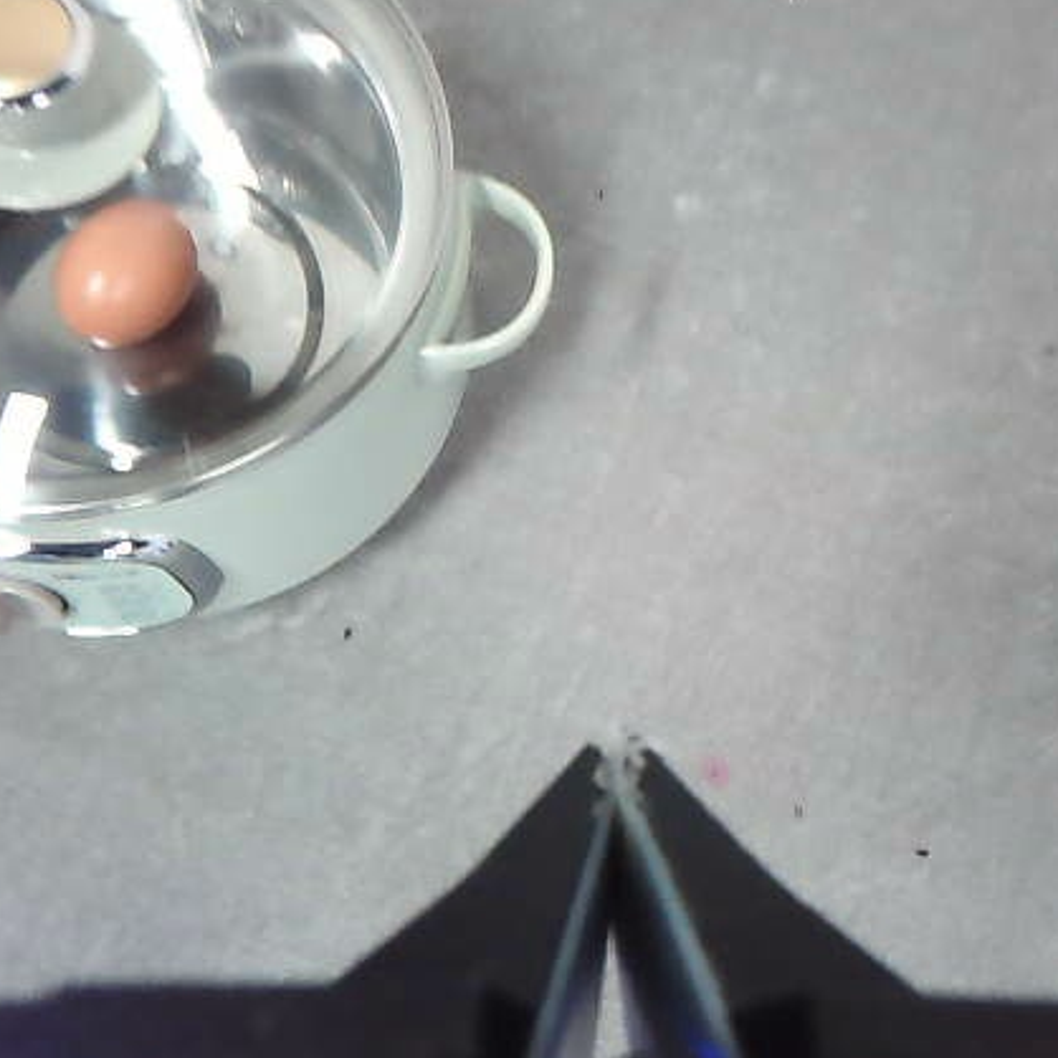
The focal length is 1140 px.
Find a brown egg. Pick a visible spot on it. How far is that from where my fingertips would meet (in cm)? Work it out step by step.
Where the fingertips would meet: at (626, 770), depth ≈ 13.4 cm
Brown egg: at (127, 269), depth ≈ 39.9 cm
Ahead = object depth - fingertip depth = 39.9 - 13.4 = 26.5 cm
Right of the fingertips ≈ -17.4 cm
Down from the fingertips ≈ -12.4 cm
Total distance = sqrt(ahead^2 + right^2 + down^2) = sqrt(26.5^2 + (-17.4)^2 + (-12.4)^2) = 34.0 cm
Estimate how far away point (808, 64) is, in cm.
56.3
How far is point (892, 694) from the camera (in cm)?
47.7
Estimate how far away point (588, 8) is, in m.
0.56
